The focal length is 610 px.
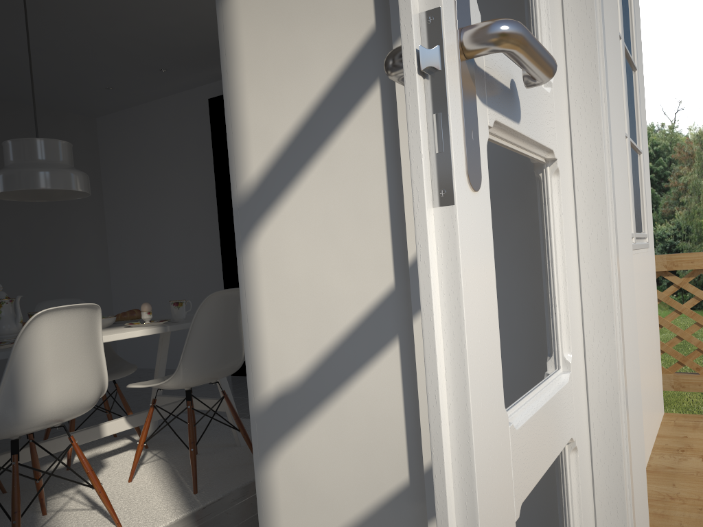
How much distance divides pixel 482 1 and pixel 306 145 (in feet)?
1.64

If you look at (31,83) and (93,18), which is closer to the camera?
(31,83)

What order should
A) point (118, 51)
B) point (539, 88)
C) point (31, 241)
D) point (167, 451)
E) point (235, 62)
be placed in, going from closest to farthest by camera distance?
point (539, 88) → point (235, 62) → point (167, 451) → point (118, 51) → point (31, 241)

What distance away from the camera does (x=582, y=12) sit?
1.01m

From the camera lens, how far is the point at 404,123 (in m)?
1.26

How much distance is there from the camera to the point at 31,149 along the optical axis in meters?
2.43

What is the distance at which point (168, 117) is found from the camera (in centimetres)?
569

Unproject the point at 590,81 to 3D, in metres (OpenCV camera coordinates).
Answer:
(0.40, -0.34, 1.01)

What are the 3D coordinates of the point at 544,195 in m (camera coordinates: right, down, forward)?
(0.30, -0.15, 0.96)

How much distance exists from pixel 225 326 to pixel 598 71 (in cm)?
186

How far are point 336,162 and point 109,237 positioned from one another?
543cm

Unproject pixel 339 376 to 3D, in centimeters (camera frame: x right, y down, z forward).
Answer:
(-3, 21, 144)

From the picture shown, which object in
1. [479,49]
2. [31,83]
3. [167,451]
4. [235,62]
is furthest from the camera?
[167,451]

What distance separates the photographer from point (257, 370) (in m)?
1.57

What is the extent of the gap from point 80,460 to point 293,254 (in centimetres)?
119

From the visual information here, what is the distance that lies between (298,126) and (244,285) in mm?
427

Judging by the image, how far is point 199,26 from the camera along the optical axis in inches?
164

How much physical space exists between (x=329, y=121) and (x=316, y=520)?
97 centimetres

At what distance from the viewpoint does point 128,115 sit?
5.97 metres

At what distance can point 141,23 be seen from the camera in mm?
4045

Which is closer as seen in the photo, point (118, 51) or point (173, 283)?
point (118, 51)

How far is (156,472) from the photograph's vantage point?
2708mm

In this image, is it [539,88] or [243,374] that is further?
[243,374]
